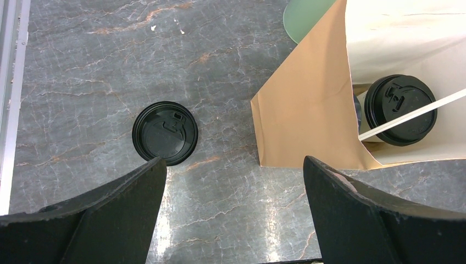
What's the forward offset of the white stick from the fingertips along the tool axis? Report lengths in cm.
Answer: About 8.2 cm
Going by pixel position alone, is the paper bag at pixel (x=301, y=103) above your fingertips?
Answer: Yes
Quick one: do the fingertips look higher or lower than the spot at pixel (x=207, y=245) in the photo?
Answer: Higher
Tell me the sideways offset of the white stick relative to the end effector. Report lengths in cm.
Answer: 20.5 cm to the right
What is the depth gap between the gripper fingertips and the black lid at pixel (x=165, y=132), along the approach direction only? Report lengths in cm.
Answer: About 14.1 cm
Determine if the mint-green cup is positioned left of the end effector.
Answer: No
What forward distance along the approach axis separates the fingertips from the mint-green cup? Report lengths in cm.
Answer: About 29.7 cm
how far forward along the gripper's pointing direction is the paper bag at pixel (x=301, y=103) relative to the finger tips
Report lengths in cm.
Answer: About 7.5 cm
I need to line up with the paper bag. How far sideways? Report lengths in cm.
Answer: 6.1 cm to the right
